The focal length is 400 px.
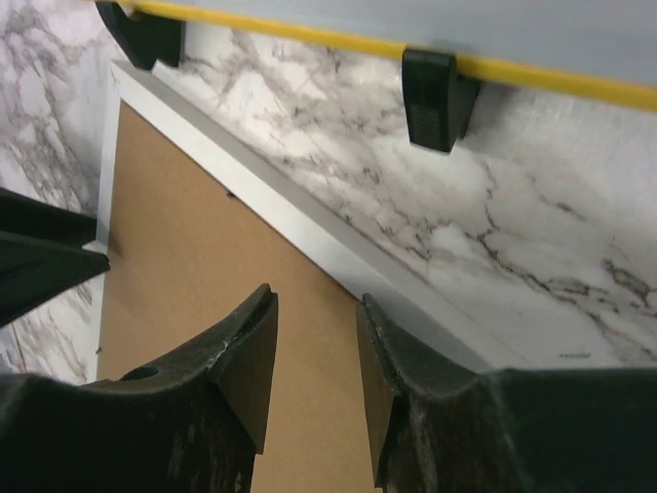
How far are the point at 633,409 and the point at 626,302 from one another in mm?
101

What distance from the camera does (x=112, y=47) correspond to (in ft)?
0.786

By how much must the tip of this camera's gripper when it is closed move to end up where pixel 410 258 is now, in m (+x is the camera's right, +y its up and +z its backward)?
(0.036, 0.016, -0.004)

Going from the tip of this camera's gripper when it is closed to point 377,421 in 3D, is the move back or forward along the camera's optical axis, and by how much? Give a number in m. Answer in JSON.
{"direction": "back", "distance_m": 0.062}

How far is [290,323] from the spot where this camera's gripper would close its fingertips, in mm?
40

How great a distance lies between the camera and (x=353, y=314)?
0.529 ft

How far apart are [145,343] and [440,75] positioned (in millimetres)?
262

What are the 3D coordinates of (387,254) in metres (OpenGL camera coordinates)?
(0.022, -0.002, -0.159)

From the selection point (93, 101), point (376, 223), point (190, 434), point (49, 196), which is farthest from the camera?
point (49, 196)

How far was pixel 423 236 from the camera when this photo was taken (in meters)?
0.148

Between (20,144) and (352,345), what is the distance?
385 millimetres

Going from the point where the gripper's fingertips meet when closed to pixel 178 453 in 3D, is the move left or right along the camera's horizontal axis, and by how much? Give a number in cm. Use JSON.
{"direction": "left", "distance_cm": 1.7}

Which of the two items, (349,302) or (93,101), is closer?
(349,302)

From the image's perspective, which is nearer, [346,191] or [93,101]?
[346,191]

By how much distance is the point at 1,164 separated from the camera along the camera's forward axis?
411mm

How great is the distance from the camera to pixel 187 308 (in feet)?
0.767

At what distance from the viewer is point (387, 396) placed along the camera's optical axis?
0.072m

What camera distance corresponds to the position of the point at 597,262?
11.6 centimetres

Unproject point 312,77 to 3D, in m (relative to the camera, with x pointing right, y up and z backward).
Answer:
(-0.008, 0.069, -0.160)

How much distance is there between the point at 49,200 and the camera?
35.8cm

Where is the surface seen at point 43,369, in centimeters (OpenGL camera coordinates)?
(-37.0, -15.4, -51.0)

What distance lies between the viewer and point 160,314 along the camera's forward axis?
254 millimetres

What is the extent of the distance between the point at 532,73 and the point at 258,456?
0.227 meters

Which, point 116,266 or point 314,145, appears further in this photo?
point 116,266

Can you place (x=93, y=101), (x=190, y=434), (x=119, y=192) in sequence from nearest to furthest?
(x=190, y=434) → (x=119, y=192) → (x=93, y=101)

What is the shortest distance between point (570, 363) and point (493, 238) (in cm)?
4.6

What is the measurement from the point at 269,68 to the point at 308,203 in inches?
2.40
